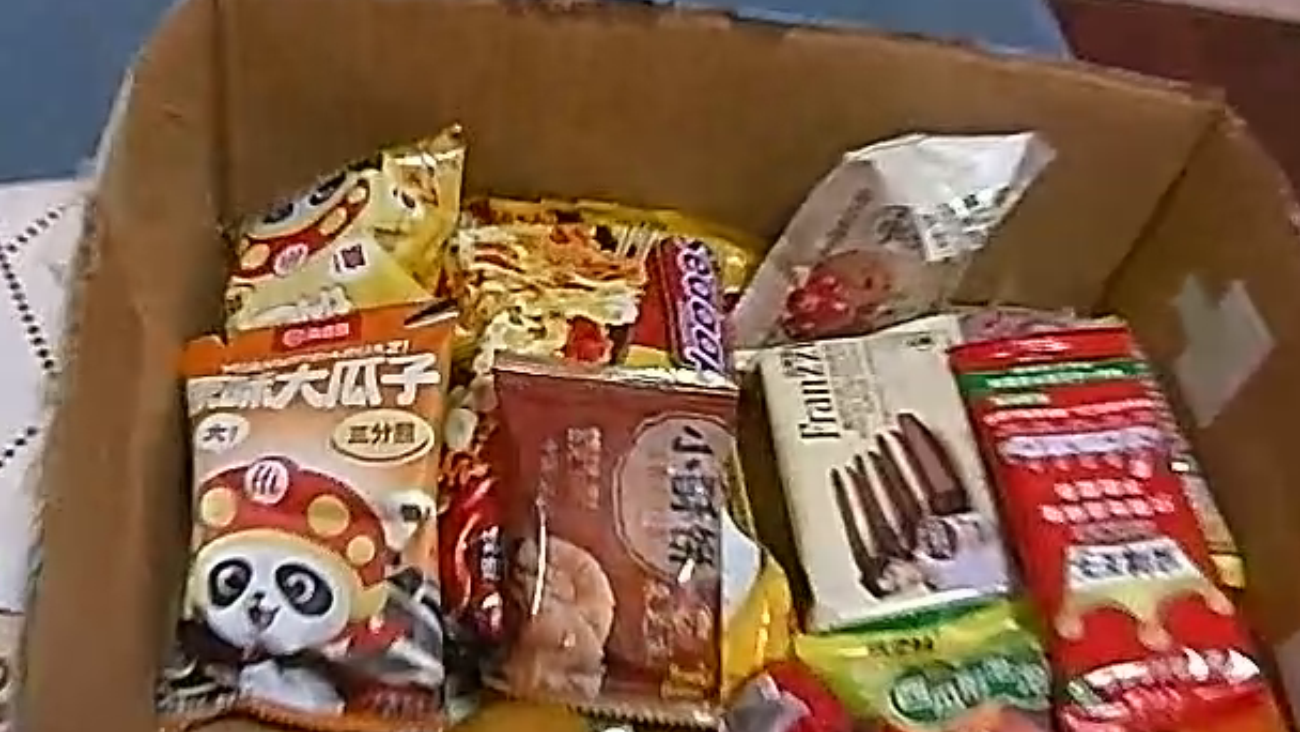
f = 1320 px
1. If the camera pans right, does the cardboard box seen at (1166, 221) leave the frame later or earlier than whatever is at the centre right now?
(A) later (B) earlier
A
2. If a printed copy of the photo were rotated by 180 degrees once, where would the panda packet seen at (311, 617) be, left or right?
(A) right (B) left
A
